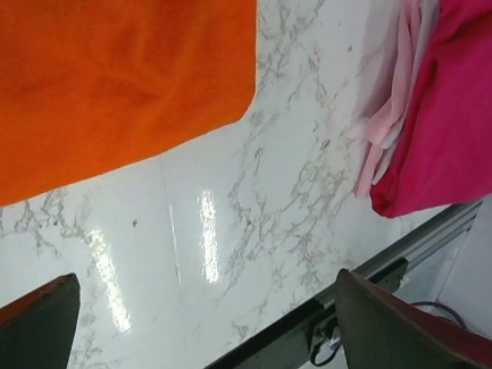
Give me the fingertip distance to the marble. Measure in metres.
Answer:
0.211 m
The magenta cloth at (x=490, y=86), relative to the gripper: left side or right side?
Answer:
right
